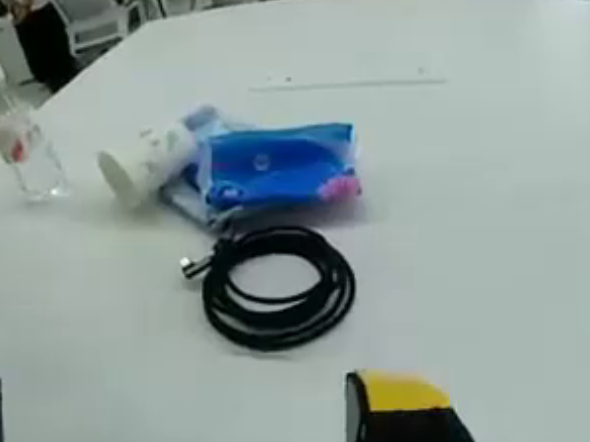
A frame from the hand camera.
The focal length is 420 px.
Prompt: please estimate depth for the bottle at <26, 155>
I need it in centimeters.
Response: 38.6 cm.

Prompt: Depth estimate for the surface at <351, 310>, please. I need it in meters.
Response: Roughly 0.285 m from the viewpoint.

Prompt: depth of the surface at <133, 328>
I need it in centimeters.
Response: 28.6 cm.

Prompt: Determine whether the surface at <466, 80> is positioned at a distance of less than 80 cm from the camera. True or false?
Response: True.

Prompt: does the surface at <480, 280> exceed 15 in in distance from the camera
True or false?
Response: False.

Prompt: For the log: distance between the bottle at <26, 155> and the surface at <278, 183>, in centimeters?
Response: It's about 28.1 cm.

